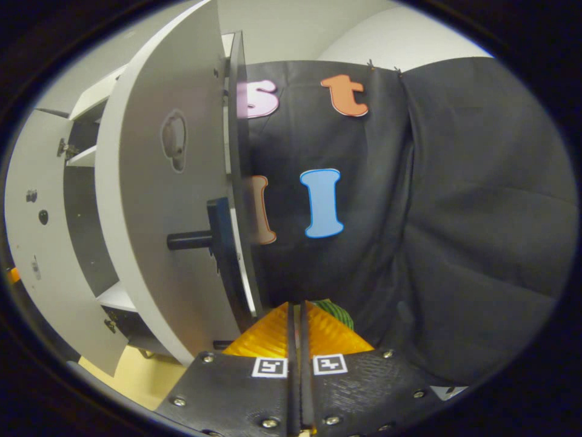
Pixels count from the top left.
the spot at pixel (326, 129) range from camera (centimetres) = 72.2
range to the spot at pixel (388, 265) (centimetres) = 92.6
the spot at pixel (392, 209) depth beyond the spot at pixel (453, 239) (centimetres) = 25.0
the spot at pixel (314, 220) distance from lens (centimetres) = 77.7
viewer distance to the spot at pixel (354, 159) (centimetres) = 76.3
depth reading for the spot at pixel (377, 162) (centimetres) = 77.1
